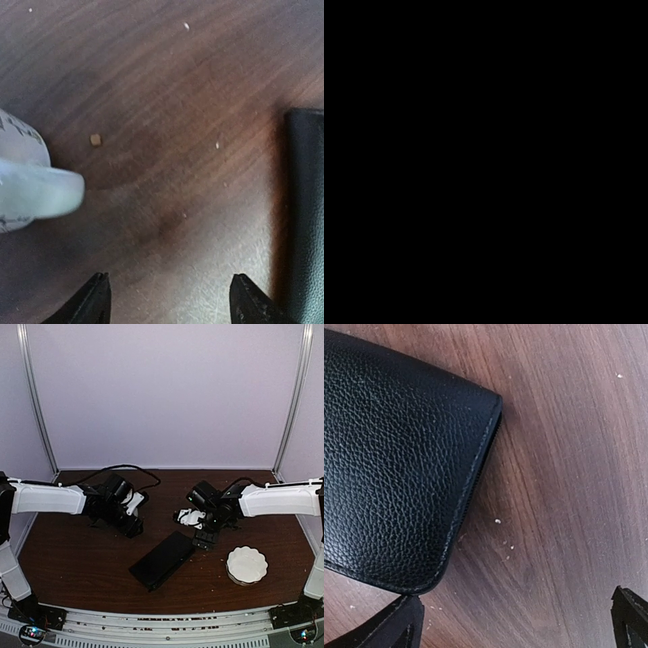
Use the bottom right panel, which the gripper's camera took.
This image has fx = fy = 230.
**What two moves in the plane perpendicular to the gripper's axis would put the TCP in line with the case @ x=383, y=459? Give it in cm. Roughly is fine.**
5 centimetres to the left / 6 centimetres up.

